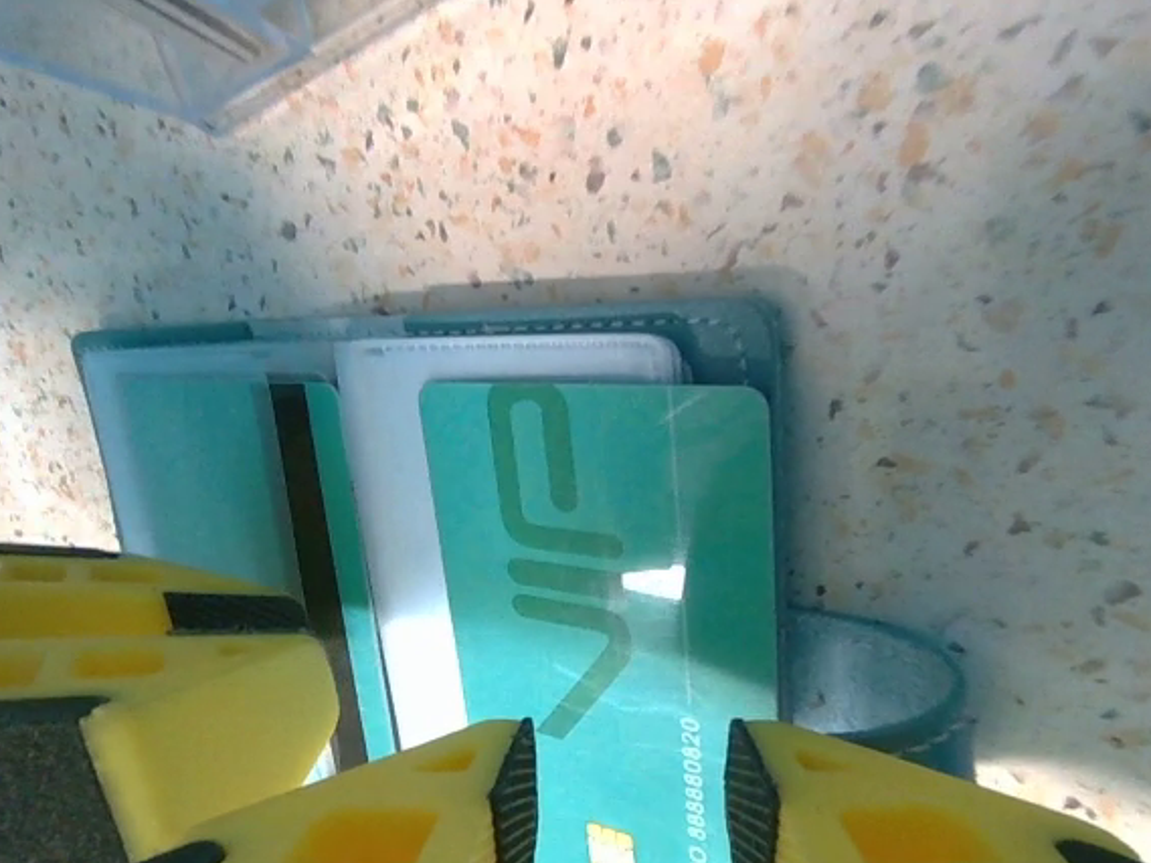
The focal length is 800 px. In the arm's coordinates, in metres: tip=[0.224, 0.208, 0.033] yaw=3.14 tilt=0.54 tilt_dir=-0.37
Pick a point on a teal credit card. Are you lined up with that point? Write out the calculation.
Teal credit card: pixel (605, 550)
Where the gripper would land: (694, 687)
Gap right in the picture ≈ -0.013 m
Gap up in the picture ≈ 0.018 m
Picture right, in the arm's axes = (cos(yaw), sin(yaw)) = (cos(3.14), sin(3.14)) = (-1.000, 0.002)
Picture up, in the arm's axes = (-sin(yaw), cos(yaw)) = (-0.002, -1.000)
Move = gap right * picture right + gap up * picture up = -0.013 * (-1.000, 0.002) + 0.018 * (-0.002, -1.000) = (0.013, -0.018) m
New position = tip + move = (0.224, 0.208) + (0.013, -0.018) = (0.237, 0.190) m
Distance to move = sqrt(0.013^2 + (-0.018)^2) = 0.022 m
Lined up (within 0.02 m)? 0.022 >= 0.02, so no
